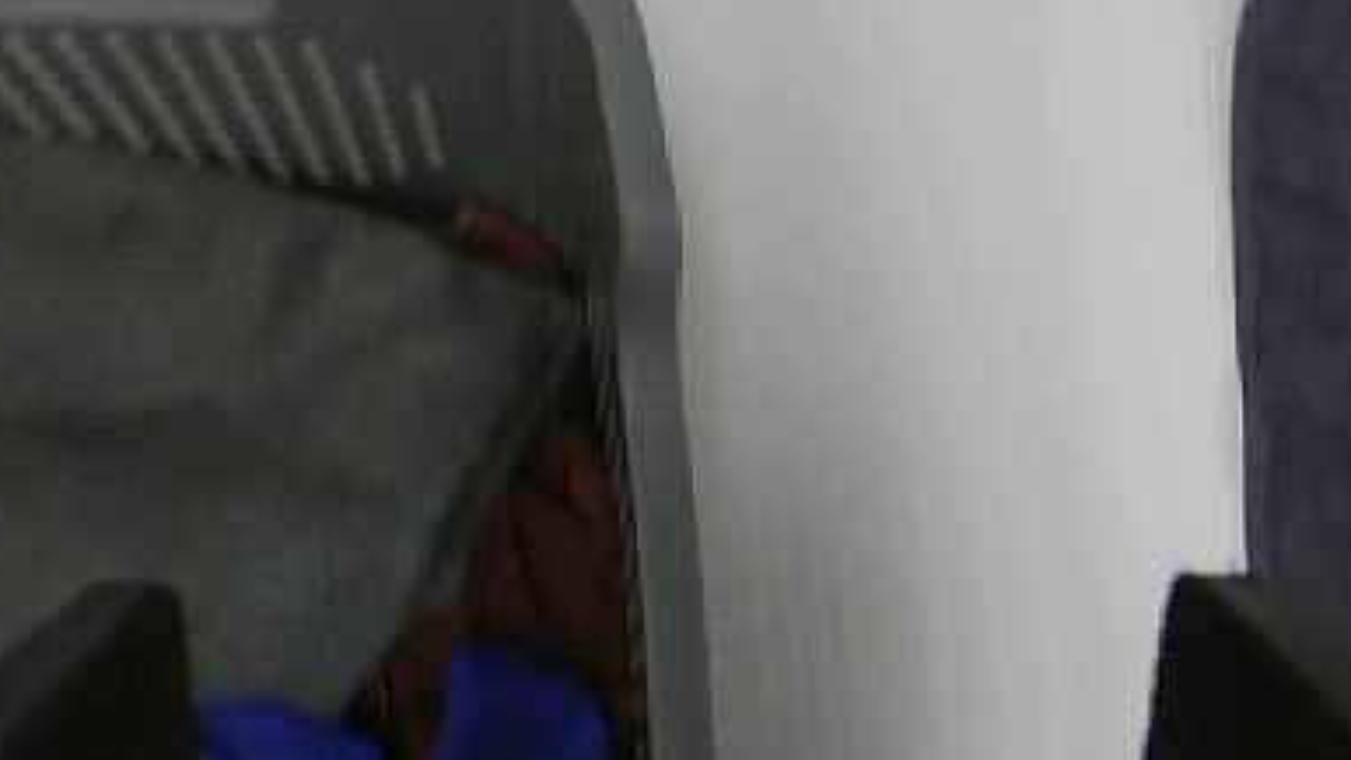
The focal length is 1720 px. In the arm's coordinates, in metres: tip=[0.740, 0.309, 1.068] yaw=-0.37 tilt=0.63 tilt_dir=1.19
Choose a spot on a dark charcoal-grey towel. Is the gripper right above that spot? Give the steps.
Dark charcoal-grey towel: at (222, 387)
Where the gripper would land: (629, 714)
Error right in the picture ≈ -0.096 m
Error up in the picture ≈ 0.074 m
Picture right, in the arm's axes = (cos(yaw), sin(yaw)) = (cos(-0.37), sin(-0.37)) = (0.932, -0.362)
Picture up, in the arm's axes = (-sin(yaw), cos(yaw)) = (0.362, 0.932)
Move = error right · picture right + error up · picture up = -0.096 · (0.932, -0.362) + 0.074 · (0.362, 0.932) = (-0.063, 0.104) m
New position = tip + move = (0.740, 0.309) + (-0.063, 0.104) = (0.677, 0.413) m
Length of the move = √((-0.063)² + 0.104²) = 0.122 m
Lined up (within 0.02 m)? 0.122 ≥ 0.02, so no
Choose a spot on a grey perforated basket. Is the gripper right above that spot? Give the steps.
Grey perforated basket: at (383, 26)
Where the gripper would land: (629, 714)
Error right in the picture ≈ -0.053 m
Error up in the picture ≈ 0.136 m
Picture right, in the arm's axes = (cos(yaw), sin(yaw)) = (cos(-0.37), sin(-0.37)) = (0.932, -0.362)
Picture up, in the arm's axes = (-sin(yaw), cos(yaw)) = (0.362, 0.932)
Move = error right · picture right + error up · picture up = -0.053 · (0.932, -0.362) + 0.136 · (0.362, 0.932) = (0.000, 0.146) m
New position = tip + move = (0.740, 0.309) + (0.000, 0.146) = (0.740, 0.455) m
Length of the move = √(0.000² + 0.146²) = 0.146 m
Lined up (within 0.02 m)? 0.146 ≥ 0.02, so no
